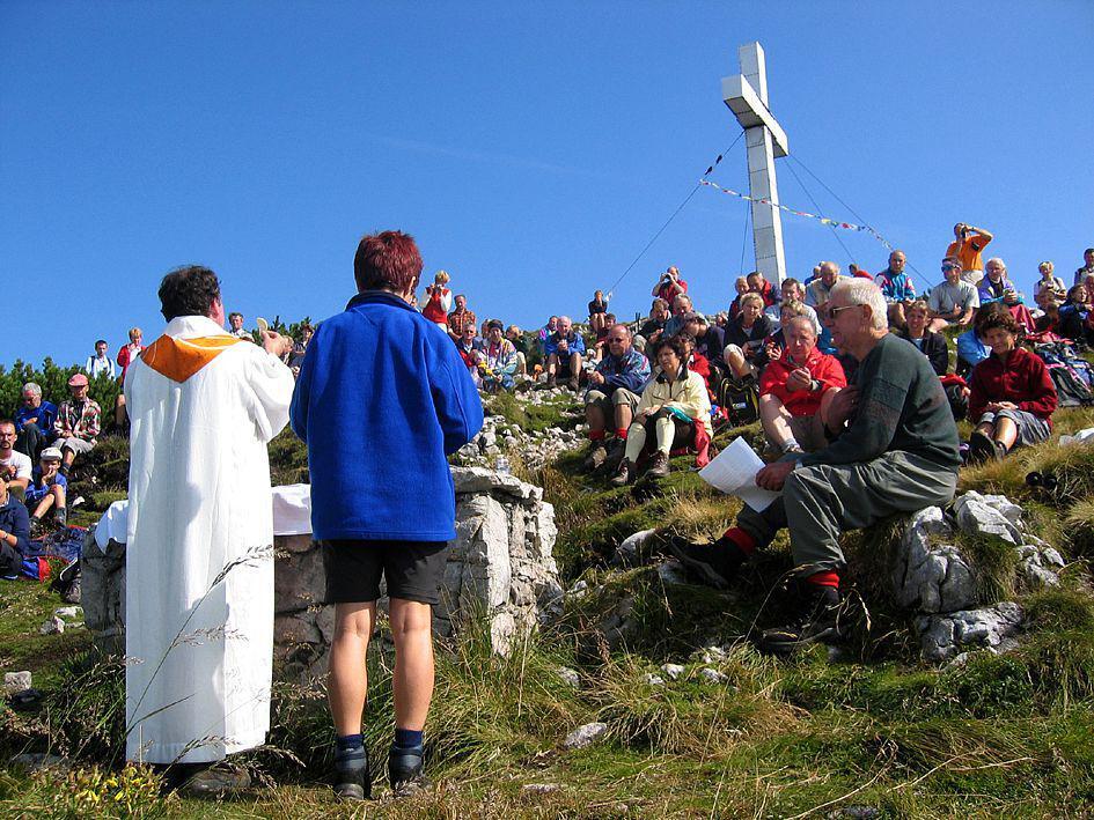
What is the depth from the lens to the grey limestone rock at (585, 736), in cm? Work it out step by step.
Edges: (564, 745), (607, 724)
True size across the view ≈ 20.1 cm
Size in pixels = √((607 − 564)² + (745 − 724)²) = 48 px
Focal length ≈ 970 px
Depth = focal length × true size ÷ size in pixels = 970 × 20.1 ÷ 48 = 406.2 cm
